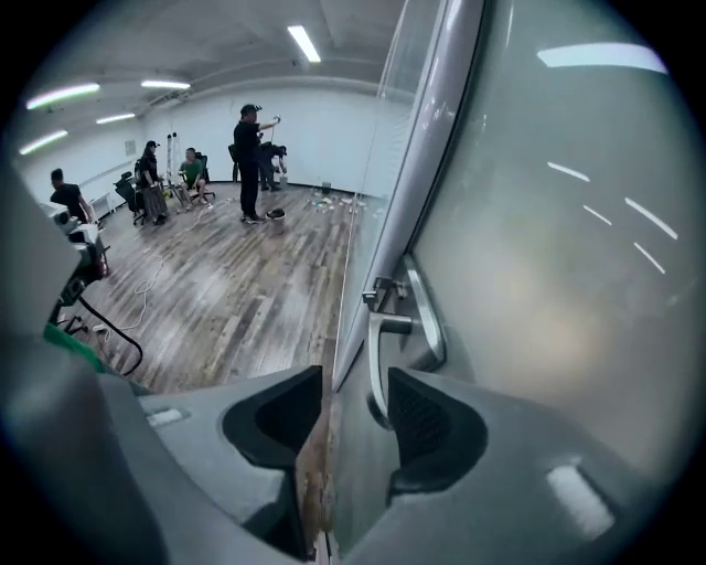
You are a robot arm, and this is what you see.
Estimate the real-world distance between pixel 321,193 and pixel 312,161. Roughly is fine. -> Approx. 0.8 m
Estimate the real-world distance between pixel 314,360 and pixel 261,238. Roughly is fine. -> Approx. 1.7 m
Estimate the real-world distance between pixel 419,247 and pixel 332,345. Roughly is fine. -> Approx. 1.1 m
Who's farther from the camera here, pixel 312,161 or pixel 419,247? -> Pixel 312,161
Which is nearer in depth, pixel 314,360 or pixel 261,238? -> Pixel 314,360
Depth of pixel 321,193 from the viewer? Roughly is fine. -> Approx. 3.7 m
